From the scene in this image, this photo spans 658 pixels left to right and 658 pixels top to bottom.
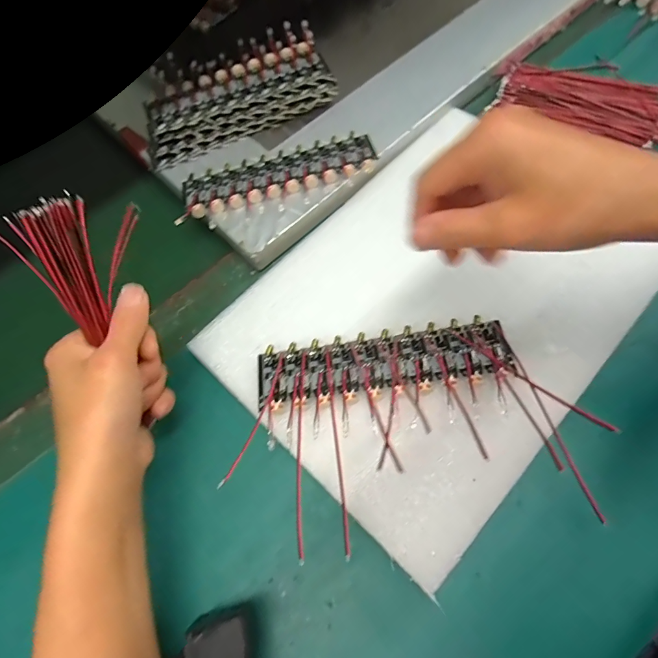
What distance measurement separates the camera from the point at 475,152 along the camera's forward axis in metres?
0.167

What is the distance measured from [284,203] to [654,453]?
31.7 cm

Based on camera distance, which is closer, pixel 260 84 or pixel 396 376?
pixel 396 376

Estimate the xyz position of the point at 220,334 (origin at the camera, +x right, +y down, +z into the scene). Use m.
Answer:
(-0.079, 0.004, 0.297)

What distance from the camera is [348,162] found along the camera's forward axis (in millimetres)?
336

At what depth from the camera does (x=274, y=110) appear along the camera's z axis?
365mm

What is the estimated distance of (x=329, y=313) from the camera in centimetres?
28.7

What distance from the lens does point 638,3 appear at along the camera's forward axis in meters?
0.429

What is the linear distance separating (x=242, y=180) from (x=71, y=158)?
1.734 feet

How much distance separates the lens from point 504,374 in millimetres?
253

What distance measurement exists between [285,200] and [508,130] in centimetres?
20.2

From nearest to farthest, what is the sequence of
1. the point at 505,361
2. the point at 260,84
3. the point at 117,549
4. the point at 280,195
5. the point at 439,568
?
the point at 117,549 < the point at 439,568 < the point at 505,361 < the point at 280,195 < the point at 260,84

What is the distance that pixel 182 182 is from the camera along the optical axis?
353 mm

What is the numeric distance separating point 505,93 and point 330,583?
0.428 meters

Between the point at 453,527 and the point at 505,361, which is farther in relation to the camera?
the point at 505,361

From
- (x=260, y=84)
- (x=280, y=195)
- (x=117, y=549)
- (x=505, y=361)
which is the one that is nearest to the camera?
(x=117, y=549)

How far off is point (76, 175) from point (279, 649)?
30.14 inches

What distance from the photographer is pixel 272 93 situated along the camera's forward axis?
1.182ft

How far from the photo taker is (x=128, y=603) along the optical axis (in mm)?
188

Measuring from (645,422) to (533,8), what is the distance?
0.431 m

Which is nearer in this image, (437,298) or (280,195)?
(437,298)

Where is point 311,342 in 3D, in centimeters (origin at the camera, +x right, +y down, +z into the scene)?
(-1.2, 0.9, 28.0)

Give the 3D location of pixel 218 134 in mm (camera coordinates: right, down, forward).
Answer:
(-99, -175, 365)
